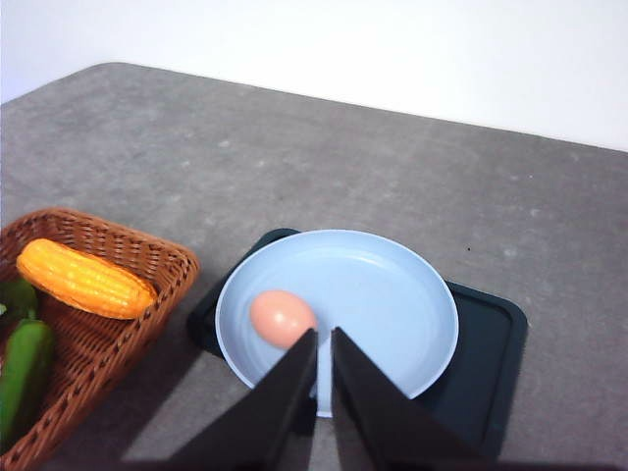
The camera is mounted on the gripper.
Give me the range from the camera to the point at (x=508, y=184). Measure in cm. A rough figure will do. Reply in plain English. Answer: The camera is 56 cm from the point at (x=508, y=184).
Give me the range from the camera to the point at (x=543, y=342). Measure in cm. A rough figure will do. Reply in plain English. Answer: The camera is 38 cm from the point at (x=543, y=342).
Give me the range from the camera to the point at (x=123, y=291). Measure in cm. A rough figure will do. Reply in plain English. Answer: The camera is 37 cm from the point at (x=123, y=291).
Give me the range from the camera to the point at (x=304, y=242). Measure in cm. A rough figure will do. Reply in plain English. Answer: The camera is 44 cm from the point at (x=304, y=242).
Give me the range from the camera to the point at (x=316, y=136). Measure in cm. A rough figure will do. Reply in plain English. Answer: The camera is 67 cm from the point at (x=316, y=136).
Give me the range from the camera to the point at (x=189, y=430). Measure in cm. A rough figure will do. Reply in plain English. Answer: The camera is 32 cm from the point at (x=189, y=430).
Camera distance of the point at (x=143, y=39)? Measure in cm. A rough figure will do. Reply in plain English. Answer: 88 cm from the camera.
